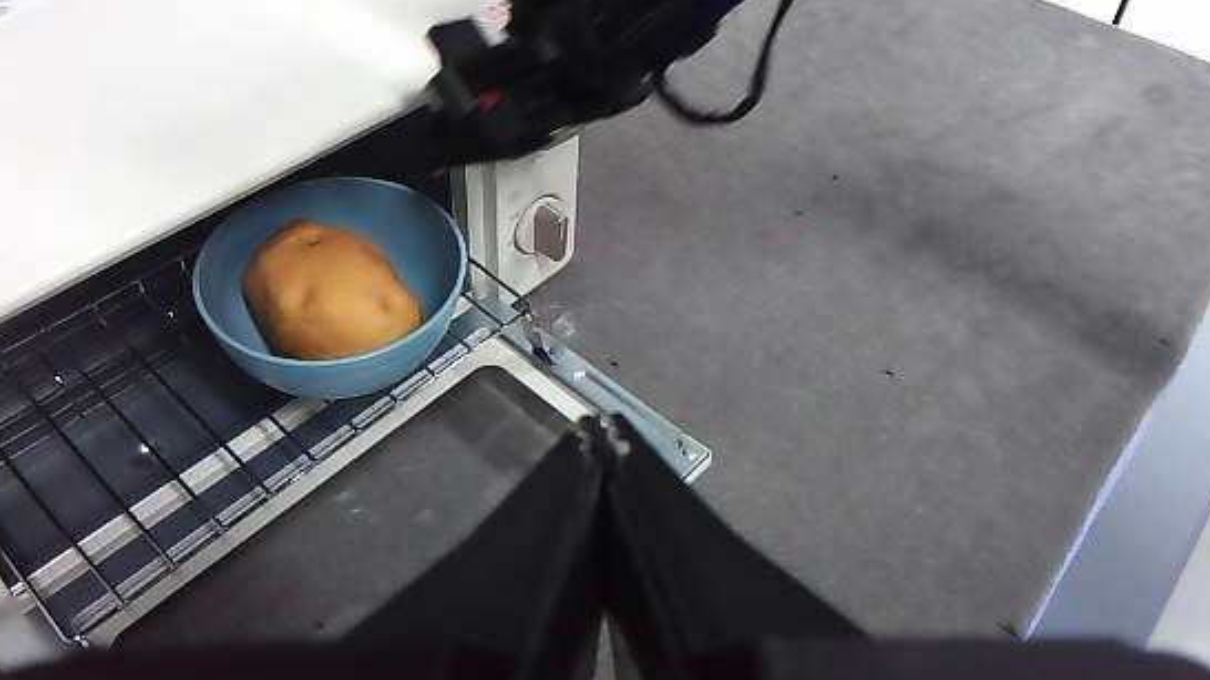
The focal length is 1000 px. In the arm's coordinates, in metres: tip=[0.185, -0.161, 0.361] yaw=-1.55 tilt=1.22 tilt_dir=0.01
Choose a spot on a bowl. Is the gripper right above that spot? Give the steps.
Bowl: at (444, 271)
Spot straight below the gripper: below the picture
Error right in the picture: about -0.076 m
Error up in the picture: about 0.303 m
Picture right, in the arm's axes = (cos(yaw), sin(yaw)) = (cos(-1.55), sin(-1.55)) = (0.021, -1.000)
Picture up, in the arm's axes = (-sin(yaw), cos(yaw)) = (1.000, 0.021)
Move = error right * picture right + error up * picture up = -0.076 * (0.021, -1.000) + 0.303 * (1.000, 0.021) = (0.301, 0.082) m
Target = tip + move = (0.185, -0.161) + (0.301, 0.082) = (0.486, -0.079) m
Distance to move = sqrt(0.301^2 + 0.082^2) = 0.312 m
Lined up (within 0.02 m)? 0.312 >= 0.02, so no
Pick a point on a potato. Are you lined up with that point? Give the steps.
Potato: at (331, 289)
Spot straight below the gripper: below the picture
Error right in the picture: about -0.121 m
Error up in the picture: about 0.262 m
Picture right, in the arm's axes = (cos(yaw), sin(yaw)) = (cos(-1.55), sin(-1.55)) = (0.021, -1.000)
Picture up, in the arm's axes = (-sin(yaw), cos(yaw)) = (1.000, 0.021)
Move = error right * picture right + error up * picture up = -0.121 * (0.021, -1.000) + 0.262 * (1.000, 0.021) = (0.259, 0.127) m
Target = tip + move = (0.185, -0.161) + (0.259, 0.127) = (0.444, -0.034) m
Distance to move = sqrt(0.259^2 + 0.127^2) = 0.288 m
Lined up (within 0.02 m)? 0.288 >= 0.02, so no
